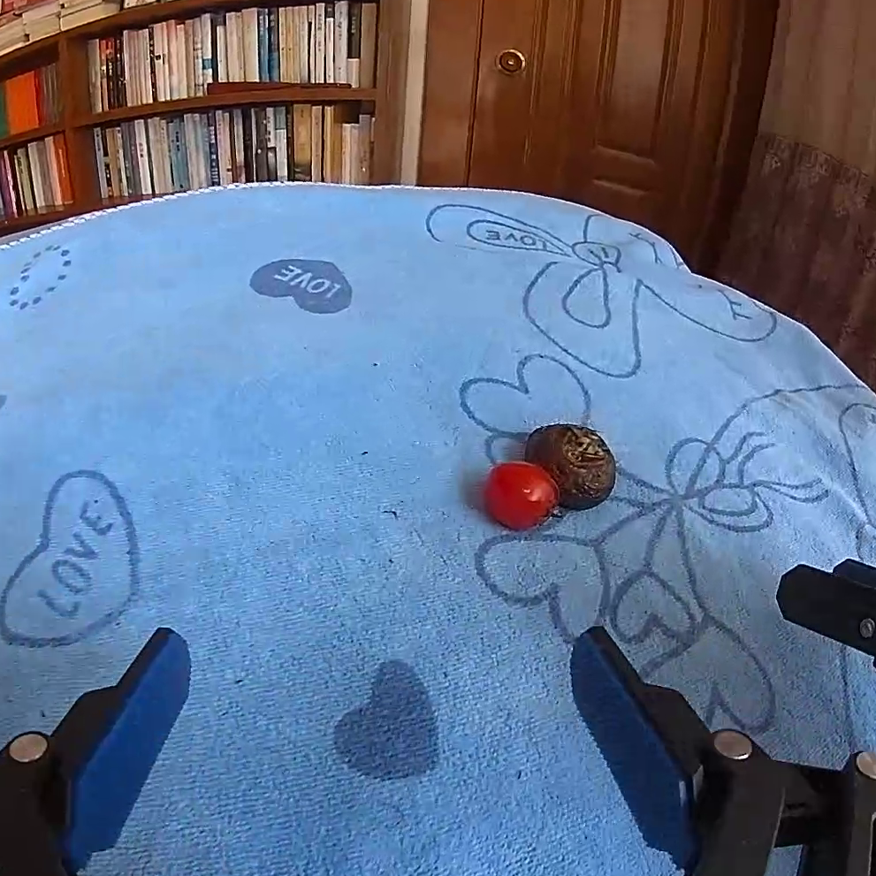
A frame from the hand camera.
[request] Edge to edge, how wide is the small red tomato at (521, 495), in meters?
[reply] 0.028 meters
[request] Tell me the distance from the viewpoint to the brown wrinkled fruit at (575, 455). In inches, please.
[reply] 8.2 inches
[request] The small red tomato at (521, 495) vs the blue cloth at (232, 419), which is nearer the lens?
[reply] The small red tomato
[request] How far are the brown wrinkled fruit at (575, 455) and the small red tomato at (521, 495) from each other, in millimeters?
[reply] 34 millimeters
